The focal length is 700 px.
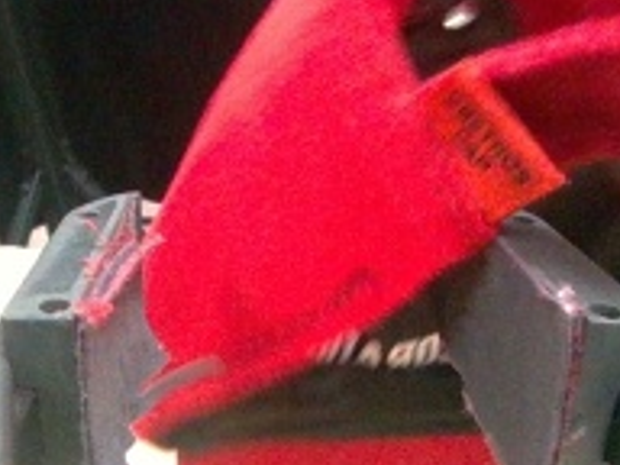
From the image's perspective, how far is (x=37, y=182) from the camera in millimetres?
1541

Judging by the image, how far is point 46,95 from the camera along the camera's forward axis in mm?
1494

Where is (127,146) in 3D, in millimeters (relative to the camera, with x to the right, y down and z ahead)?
(-429, -200, 1605)

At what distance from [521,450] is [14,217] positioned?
5.245 feet

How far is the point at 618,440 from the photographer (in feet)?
0.262

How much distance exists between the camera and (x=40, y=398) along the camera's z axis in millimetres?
75

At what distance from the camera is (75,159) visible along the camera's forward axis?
5.453 feet

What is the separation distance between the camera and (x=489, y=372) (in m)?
0.098

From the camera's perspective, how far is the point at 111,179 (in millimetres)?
1681

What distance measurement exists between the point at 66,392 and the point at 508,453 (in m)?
0.056

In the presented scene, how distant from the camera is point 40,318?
7.2 centimetres

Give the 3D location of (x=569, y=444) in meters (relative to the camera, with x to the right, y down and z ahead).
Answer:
(0.028, 0.024, 0.081)

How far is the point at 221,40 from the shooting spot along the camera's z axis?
135.9cm

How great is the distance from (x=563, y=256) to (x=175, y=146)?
4.941ft

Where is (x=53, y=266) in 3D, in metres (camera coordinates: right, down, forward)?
(-0.032, 0.004, 0.084)

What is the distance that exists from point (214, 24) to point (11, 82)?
47.0 cm
